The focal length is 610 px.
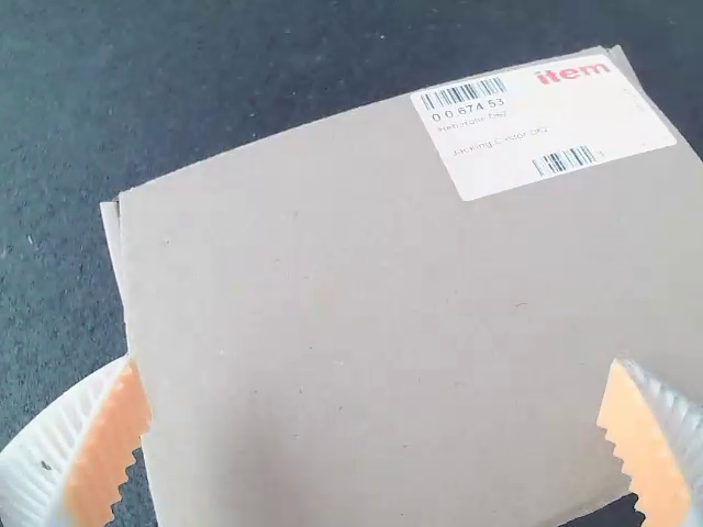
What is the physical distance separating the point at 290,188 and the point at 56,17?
242 millimetres

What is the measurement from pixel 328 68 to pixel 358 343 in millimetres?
168

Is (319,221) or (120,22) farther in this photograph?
(120,22)

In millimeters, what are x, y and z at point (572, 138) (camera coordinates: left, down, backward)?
(-57, -40, -168)

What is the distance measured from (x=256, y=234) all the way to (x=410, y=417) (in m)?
0.064

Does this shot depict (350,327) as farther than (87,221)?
No

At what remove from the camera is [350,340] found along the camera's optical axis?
0.150 metres

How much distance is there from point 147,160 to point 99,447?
0.632 ft

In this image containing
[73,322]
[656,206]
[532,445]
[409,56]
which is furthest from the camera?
[409,56]

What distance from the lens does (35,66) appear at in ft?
0.900

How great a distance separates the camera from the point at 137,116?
267mm

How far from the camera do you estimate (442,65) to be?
0.894 feet

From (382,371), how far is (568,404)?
4.6 centimetres

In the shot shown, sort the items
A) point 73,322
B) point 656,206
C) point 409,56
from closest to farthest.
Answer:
point 656,206 < point 73,322 < point 409,56

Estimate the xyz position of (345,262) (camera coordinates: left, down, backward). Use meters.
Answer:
(0.009, -0.003, -0.158)

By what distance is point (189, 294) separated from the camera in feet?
0.516

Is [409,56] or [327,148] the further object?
[409,56]

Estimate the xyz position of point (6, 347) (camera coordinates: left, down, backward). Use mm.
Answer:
(186, 36, -245)

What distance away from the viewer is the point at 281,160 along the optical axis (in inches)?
6.71

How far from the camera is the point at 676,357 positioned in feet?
0.428

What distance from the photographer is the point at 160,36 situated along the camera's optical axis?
276mm

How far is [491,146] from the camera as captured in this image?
0.552 feet
